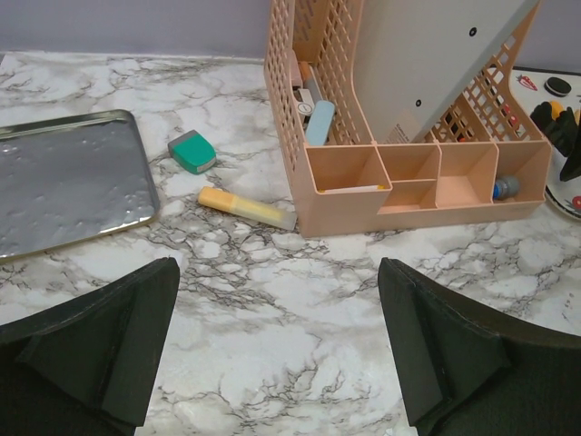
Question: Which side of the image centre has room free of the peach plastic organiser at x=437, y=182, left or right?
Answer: left

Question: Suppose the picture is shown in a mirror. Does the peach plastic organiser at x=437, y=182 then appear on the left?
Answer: yes

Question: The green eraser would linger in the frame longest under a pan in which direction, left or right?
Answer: left

